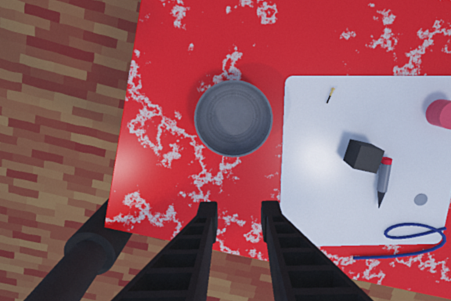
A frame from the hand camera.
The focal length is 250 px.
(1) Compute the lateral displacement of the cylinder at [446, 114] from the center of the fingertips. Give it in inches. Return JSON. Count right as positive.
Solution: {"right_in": 12.8}
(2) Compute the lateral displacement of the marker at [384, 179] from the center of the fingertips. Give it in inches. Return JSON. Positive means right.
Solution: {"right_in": 9.9}
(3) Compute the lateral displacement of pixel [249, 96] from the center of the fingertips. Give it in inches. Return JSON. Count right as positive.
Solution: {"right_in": 0.7}
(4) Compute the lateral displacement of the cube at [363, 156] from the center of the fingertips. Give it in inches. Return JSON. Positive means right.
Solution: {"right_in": 7.8}
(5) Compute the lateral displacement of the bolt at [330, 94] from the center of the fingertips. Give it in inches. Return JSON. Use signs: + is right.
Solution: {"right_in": 5.9}
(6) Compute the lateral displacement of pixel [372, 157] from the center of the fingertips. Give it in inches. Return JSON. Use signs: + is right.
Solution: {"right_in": 8.3}
